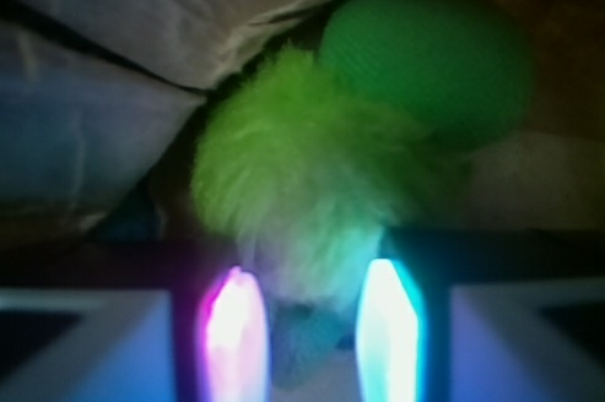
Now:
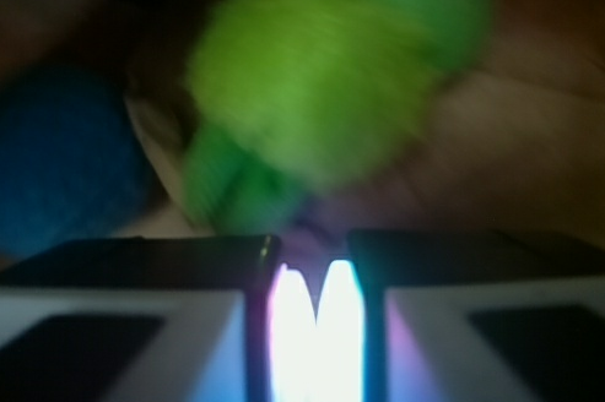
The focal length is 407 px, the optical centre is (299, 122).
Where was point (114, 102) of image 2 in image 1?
moved
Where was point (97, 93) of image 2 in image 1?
moved
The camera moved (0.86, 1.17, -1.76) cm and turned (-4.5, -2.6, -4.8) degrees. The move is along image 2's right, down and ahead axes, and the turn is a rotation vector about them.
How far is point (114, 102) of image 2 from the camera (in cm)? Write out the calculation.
Same point in image 1: it moved, so can't triangulate
Depth by eye ≈ 8.6 cm
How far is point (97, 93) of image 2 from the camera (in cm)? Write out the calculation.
Same point in image 1: it moved, so can't triangulate
Depth by eye ≈ 8.6 cm
